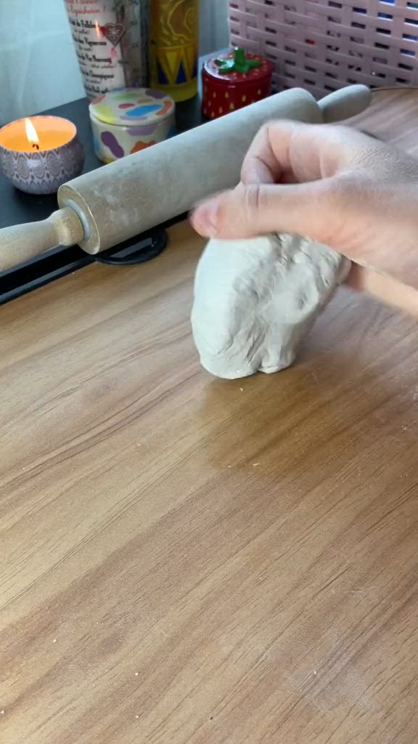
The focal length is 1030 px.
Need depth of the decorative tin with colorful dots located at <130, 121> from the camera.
I'd estimate 33.9 inches.
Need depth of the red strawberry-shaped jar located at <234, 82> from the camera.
I'd estimate 36.7 inches.
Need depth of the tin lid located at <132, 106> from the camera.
I'd estimate 34.5 inches.
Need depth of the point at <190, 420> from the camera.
I'd estimate 28.0 inches.
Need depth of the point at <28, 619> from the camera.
I'd estimate 24.5 inches.
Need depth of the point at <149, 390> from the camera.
I'd estimate 28.6 inches.
